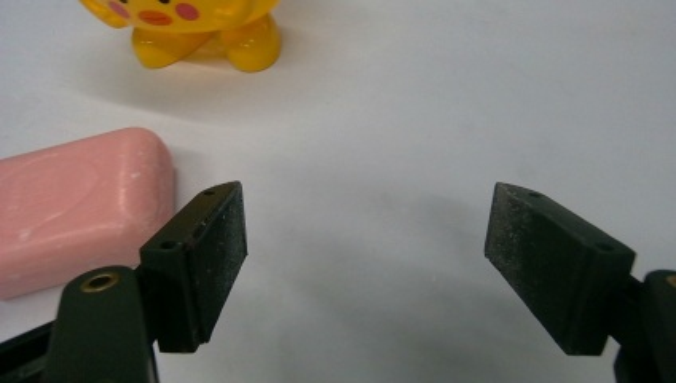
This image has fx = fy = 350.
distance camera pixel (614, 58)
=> 169 millimeters
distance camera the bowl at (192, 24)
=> 161 millimeters
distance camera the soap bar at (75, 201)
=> 122 millimeters
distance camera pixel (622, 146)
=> 143 millimeters
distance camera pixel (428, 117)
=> 160 millimeters
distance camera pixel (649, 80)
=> 159 millimeters
